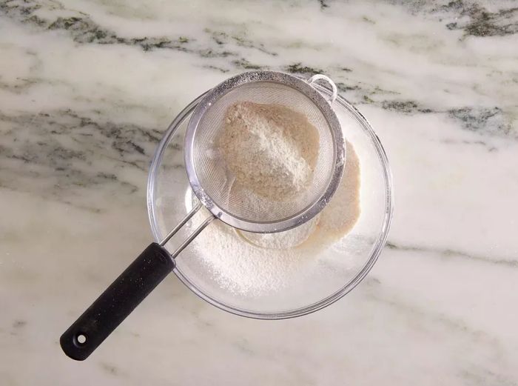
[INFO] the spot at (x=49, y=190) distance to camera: 0.848 m
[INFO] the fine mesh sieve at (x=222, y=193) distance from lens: 0.801 m
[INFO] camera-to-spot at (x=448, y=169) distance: 0.844 m
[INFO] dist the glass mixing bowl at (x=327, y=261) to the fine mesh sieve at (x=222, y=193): 0.118 m
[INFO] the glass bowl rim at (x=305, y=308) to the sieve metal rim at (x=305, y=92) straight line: 0.202 m
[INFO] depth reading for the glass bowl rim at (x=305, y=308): 0.815 m
